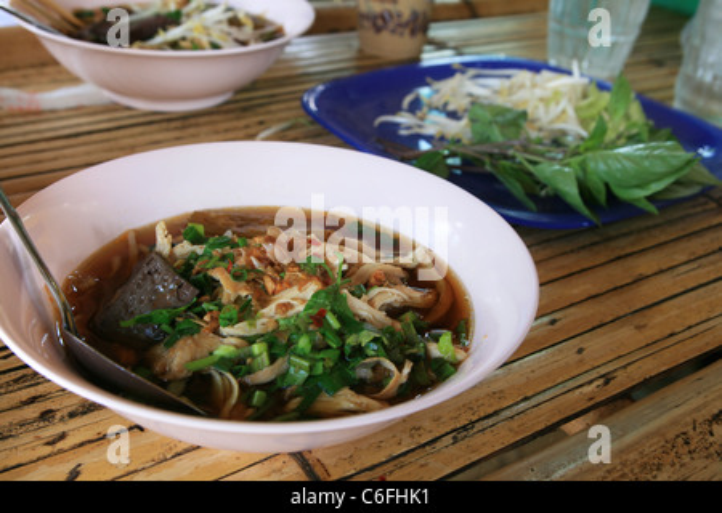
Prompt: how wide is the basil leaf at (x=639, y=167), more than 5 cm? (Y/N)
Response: N

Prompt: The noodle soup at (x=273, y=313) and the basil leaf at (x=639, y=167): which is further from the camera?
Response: the basil leaf

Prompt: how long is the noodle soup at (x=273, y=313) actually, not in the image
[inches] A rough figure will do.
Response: 6 in

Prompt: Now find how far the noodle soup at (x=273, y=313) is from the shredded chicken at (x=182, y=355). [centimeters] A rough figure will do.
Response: 4 cm

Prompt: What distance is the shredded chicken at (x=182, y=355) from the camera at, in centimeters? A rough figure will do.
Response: 34 cm

